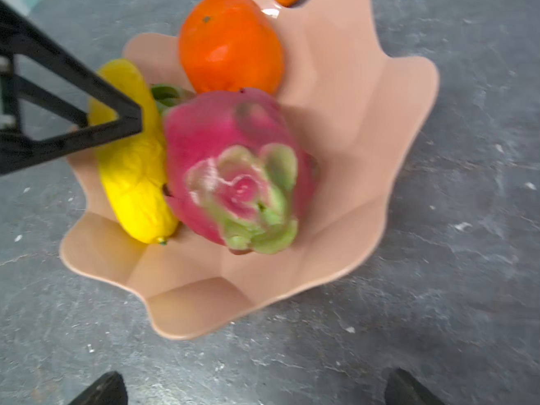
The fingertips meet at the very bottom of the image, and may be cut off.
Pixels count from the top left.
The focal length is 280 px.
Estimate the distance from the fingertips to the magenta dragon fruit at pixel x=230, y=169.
86mm
